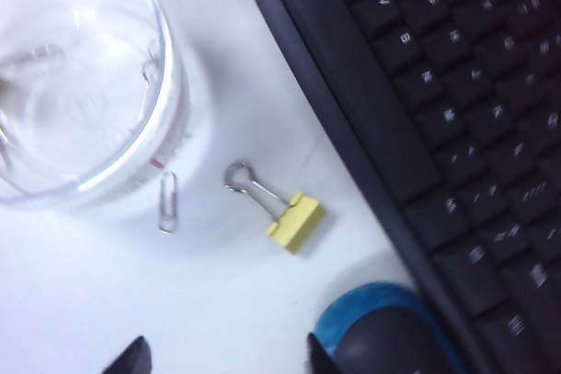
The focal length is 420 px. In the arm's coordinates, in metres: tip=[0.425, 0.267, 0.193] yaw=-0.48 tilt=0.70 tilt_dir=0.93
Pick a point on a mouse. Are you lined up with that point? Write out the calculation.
Mouse: at (379, 346)
Going straight down, the gripper lands at: (224, 286)
Gap right in the picture: about 0.060 m
Gap up in the picture: about -0.018 m
Picture right, in the arm's axes = (cos(yaw), sin(yaw)) = (cos(-0.48), sin(-0.48)) = (0.887, -0.462)
Picture up, in the arm's axes = (-sin(yaw), cos(yaw)) = (0.462, 0.887)
Move = gap right * picture right + gap up * picture up = 0.060 * (0.887, -0.462) + (-0.018) * (0.462, 0.887) = (0.045, -0.044) m
Goal = tip + move = (0.425, 0.267) + (0.045, -0.044) = (0.470, 0.223) m
Length of the move = sqrt(0.045^2 + (-0.044)^2) = 0.063 m
Lined up (within 0.02 m)? 0.063 >= 0.02, so no
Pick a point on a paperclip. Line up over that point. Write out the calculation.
Paperclip: at (167, 203)
Going straight down, the gripper lands at: (224, 286)
Gap right in the picture: about -0.028 m
Gap up in the picture: about 0.038 m
Picture right, in the arm's axes = (cos(yaw), sin(yaw)) = (cos(-0.48), sin(-0.48)) = (0.887, -0.462)
Picture up, in the arm's axes = (-sin(yaw), cos(yaw)) = (0.462, 0.887)
Move = gap right * picture right + gap up * picture up = -0.028 * (0.887, -0.462) + 0.038 * (0.462, 0.887) = (-0.007, 0.047) m
Goal = tip + move = (0.425, 0.267) + (-0.007, 0.047) = (0.418, 0.314) m
Length of the move = sqrt((-0.007)^2 + 0.047^2) = 0.048 m
Lined up before the move (within 0.02 m)? 0.048 >= 0.02, so no
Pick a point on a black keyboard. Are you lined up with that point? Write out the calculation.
Black keyboard: at (424, 57)
Going straight down, the gripper lands at: (224, 286)
Gap right in the picture: about 0.084 m
Gap up in the picture: about 0.103 m
Picture right, in the arm's axes = (cos(yaw), sin(yaw)) = (cos(-0.48), sin(-0.48)) = (0.887, -0.462)
Picture up, in the arm's axes = (-sin(yaw), cos(yaw)) = (0.462, 0.887)
Move = gap right * picture right + gap up * picture up = 0.084 * (0.887, -0.462) + 0.103 * (0.462, 0.887) = (0.122, 0.053) m
Goal = tip + move = (0.425, 0.267) + (0.122, 0.053) = (0.547, 0.320) m
Length of the move = sqrt(0.122^2 + 0.053^2) = 0.133 m
Lined up (within 0.02 m)? 0.133 >= 0.02, so no
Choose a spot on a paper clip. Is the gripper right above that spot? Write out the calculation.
Paper clip: at (290, 228)
Going straight down, the gripper lands at: (224, 286)
Gap right in the picture: about 0.028 m
Gap up in the picture: about 0.027 m
Picture right, in the arm's axes = (cos(yaw), sin(yaw)) = (cos(-0.48), sin(-0.48)) = (0.887, -0.462)
Picture up, in the arm's axes = (-sin(yaw), cos(yaw)) = (0.462, 0.887)
Move = gap right * picture right + gap up * picture up = 0.028 * (0.887, -0.462) + 0.027 * (0.462, 0.887) = (0.037, 0.011) m
Goal = tip + move = (0.425, 0.267) + (0.037, 0.011) = (0.462, 0.278) m
Length of the move = sqrt(0.037^2 + 0.011^2) = 0.039 m
Lined up (within 0.02 m)? 0.039 >= 0.02, so no
